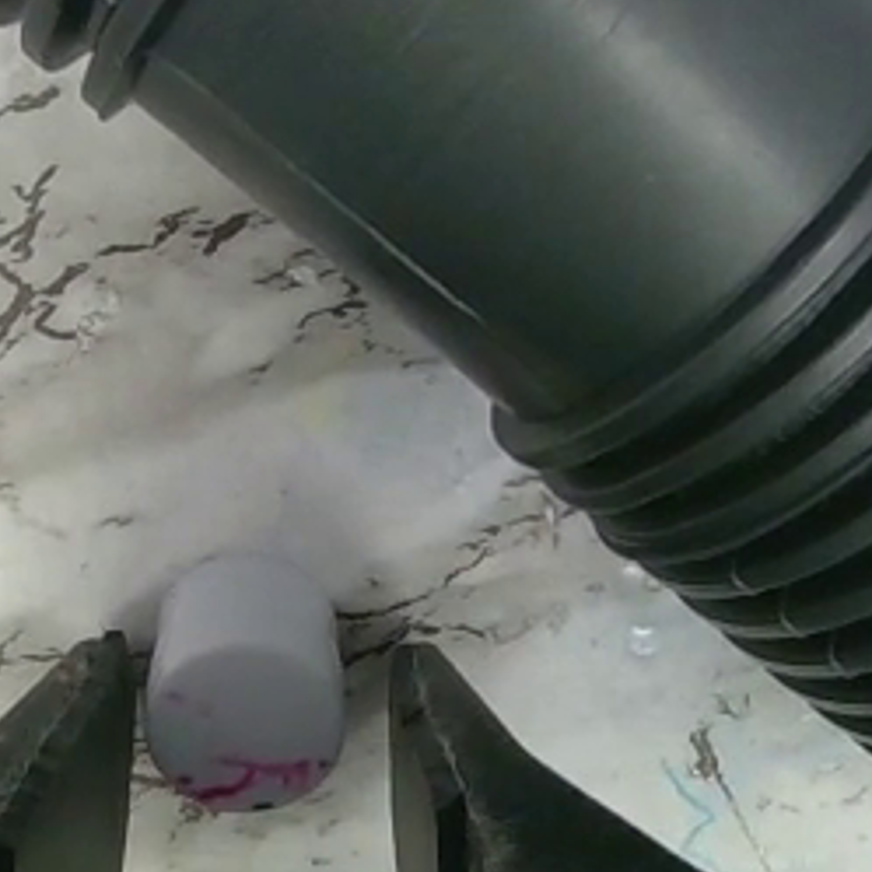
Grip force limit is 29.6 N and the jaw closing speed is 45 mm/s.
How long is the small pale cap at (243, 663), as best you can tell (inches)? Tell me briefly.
Tip to tip, the small pale cap at (243, 663) measures about 1.1 in.
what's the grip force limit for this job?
The grip force limit is 29.6 N.
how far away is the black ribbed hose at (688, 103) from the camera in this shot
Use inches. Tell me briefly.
The black ribbed hose at (688, 103) has a depth from the camera of 3.2 in.
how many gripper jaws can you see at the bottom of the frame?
There are two gripper jaws in view.
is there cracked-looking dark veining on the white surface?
Yes, dark vein-like marks.
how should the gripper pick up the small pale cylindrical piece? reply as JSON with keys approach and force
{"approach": "centre the jaws on either side of it, then close evenly", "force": "gentle"}
